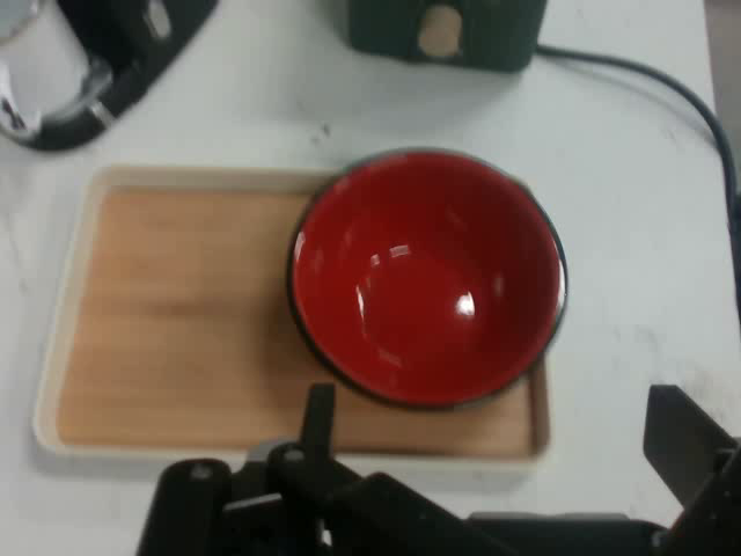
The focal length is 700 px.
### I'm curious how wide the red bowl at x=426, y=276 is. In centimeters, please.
~15.4 centimeters

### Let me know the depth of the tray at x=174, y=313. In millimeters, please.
~441 millimeters

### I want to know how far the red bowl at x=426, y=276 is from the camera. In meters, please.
~0.442 meters

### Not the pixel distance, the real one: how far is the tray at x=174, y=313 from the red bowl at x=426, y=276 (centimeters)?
~16.0 centimeters

